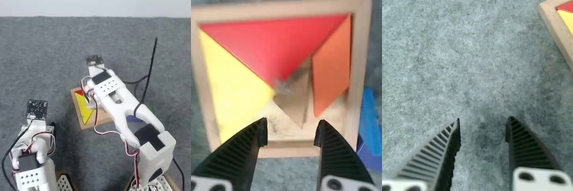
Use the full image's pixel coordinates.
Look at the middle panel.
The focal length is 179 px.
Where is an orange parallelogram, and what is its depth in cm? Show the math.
Pixel: (331, 68)
Endpoints: (312, 65), (350, 66)
Apparent size = √((350 - 312)² + (66 - 65)²) = 38 px
Actual size ≈ 2.7 cm
Distance from the camera = focal length · actual size / apparent size = 179 · 2.7 / 38 = 12.7 cm
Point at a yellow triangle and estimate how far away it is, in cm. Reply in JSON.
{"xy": [233, 87], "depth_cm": 14.0}
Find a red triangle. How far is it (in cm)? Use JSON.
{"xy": [273, 43], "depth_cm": 12.5}
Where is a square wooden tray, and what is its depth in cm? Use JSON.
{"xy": [363, 59], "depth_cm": 12.5}
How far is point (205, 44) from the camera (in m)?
0.130
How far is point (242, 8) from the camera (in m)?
0.118
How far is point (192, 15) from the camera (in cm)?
12.4
